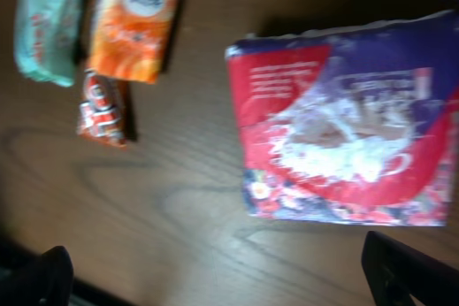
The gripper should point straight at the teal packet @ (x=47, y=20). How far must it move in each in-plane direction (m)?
To face the teal packet @ (x=47, y=20) head-on, the hand should translate 0.132 m left and 0.077 m up.
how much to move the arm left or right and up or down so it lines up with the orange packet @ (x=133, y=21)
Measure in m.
The planar move that aligns the end effector with the orange packet @ (x=133, y=21) is 0.056 m left and 0.075 m up.
